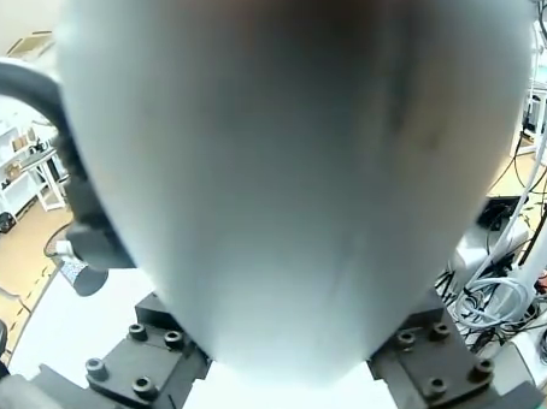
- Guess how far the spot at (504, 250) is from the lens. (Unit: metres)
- 0.720 metres
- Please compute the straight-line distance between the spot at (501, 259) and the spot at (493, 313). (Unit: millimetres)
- 234 millimetres
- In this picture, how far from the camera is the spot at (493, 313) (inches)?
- 26.4 inches
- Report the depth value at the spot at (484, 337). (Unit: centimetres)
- 62.3 centimetres
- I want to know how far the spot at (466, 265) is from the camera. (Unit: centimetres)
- 72.3 centimetres
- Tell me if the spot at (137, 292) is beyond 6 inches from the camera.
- yes
